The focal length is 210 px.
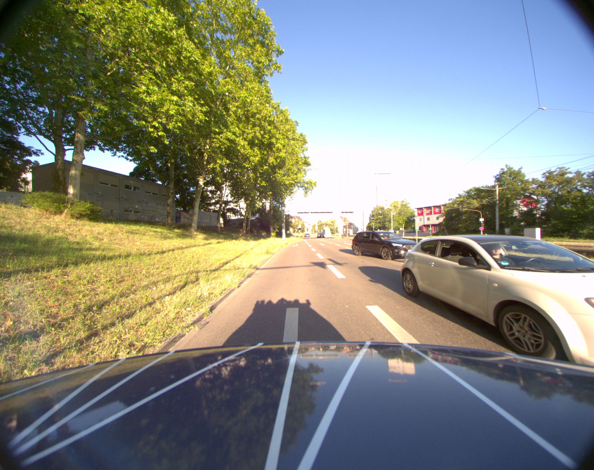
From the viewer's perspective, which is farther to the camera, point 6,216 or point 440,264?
point 6,216

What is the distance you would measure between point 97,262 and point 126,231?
717 centimetres

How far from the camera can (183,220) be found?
3223cm

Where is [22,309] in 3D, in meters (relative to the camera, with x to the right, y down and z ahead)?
(-4.92, 1.29, 3.73)

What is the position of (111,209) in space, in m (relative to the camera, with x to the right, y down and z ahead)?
(-21.66, -3.21, 24.15)

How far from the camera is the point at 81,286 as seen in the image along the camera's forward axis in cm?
495

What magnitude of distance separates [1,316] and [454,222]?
68.9 m

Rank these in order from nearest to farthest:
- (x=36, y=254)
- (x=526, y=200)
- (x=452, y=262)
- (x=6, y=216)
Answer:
(x=452, y=262) < (x=36, y=254) < (x=6, y=216) < (x=526, y=200)

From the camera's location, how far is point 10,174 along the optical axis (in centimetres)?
1870

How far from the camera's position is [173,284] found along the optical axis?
661 centimetres

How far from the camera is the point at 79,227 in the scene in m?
10.0

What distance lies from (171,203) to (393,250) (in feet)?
88.3

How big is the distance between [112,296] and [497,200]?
61200 millimetres

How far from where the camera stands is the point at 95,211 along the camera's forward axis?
11643mm

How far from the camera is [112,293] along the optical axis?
506 centimetres

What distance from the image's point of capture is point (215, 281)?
745cm

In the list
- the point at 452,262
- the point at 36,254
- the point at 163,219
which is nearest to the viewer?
the point at 452,262

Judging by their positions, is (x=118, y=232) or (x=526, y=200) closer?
(x=118, y=232)

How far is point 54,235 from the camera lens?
8.09 m

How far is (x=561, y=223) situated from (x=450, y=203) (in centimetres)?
2152

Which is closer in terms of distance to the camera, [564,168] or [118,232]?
[118,232]

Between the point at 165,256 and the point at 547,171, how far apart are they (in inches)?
2240

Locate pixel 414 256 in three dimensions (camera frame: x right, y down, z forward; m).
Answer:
(2.81, 0.46, 5.05)
